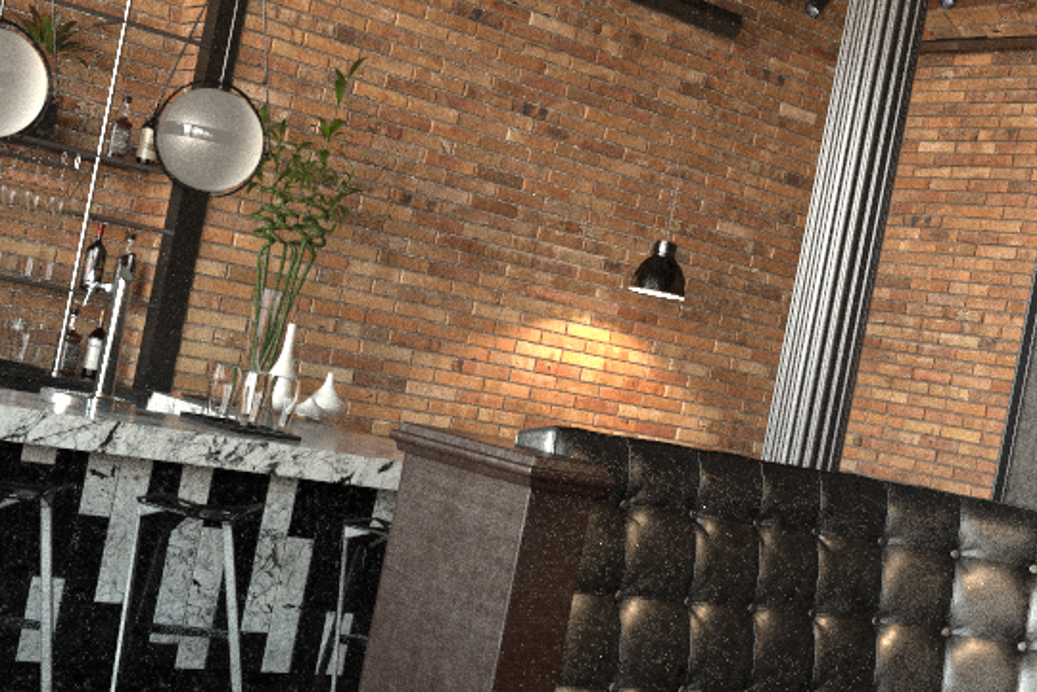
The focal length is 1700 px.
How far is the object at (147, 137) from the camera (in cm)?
739.0
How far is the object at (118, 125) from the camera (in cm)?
727.9
